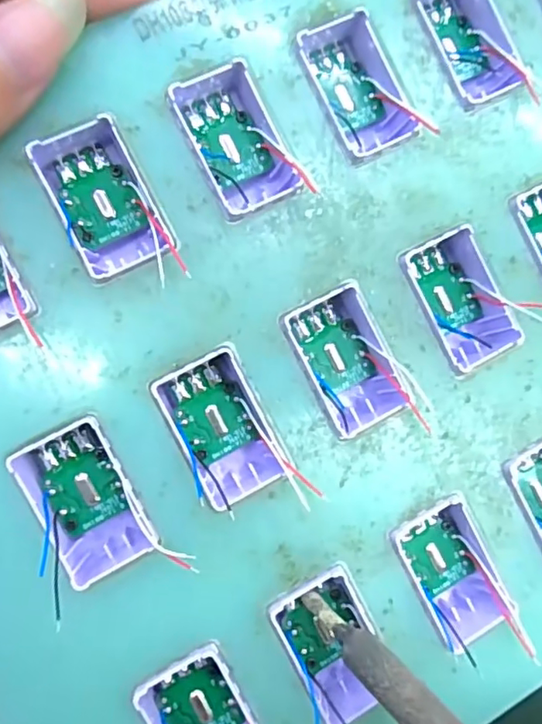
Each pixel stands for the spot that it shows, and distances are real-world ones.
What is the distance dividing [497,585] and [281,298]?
0.084 meters

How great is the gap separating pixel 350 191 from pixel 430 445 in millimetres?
61

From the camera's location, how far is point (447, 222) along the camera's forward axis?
133 millimetres

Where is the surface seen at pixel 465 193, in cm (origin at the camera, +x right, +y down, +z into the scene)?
(4.7, -4.0, 13.4)

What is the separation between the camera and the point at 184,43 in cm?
12.3

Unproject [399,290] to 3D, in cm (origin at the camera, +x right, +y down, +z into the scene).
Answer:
(3.0, -1.7, 13.0)

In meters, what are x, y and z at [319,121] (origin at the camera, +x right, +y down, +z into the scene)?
(0.011, -0.055, 0.128)

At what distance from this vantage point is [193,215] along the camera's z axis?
0.401ft

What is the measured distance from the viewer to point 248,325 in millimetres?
124

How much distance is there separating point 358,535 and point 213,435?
0.040 m

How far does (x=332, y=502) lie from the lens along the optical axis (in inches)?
4.95

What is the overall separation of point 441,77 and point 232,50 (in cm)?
5.0

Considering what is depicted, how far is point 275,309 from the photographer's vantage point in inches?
4.91

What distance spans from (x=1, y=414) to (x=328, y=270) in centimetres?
7.6

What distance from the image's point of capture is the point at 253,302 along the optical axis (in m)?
0.124

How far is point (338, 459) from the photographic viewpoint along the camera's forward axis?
126 millimetres

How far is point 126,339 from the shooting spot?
11.8 centimetres

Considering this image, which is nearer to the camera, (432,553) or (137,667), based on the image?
(137,667)

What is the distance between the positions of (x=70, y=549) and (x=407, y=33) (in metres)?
0.141
